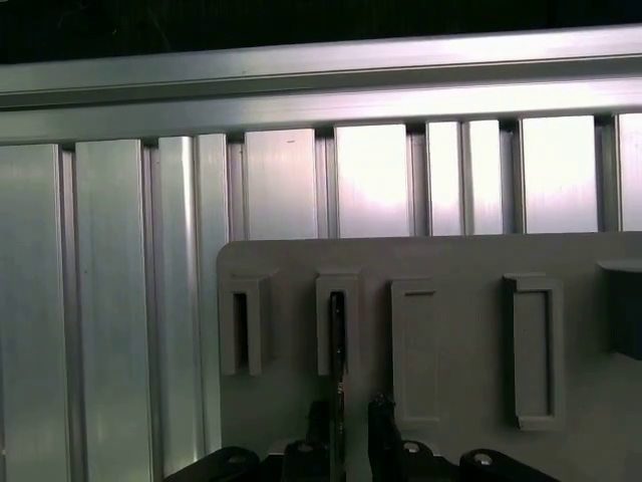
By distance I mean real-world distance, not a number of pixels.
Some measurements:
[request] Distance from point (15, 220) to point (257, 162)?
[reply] About 0.116 meters, straight-line.
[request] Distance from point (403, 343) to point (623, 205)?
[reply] About 0.112 meters, straight-line.
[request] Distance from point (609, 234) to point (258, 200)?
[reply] About 0.148 meters, straight-line.
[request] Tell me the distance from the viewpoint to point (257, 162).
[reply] Around 0.175 meters.
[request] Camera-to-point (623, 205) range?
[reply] That's 0.168 meters.
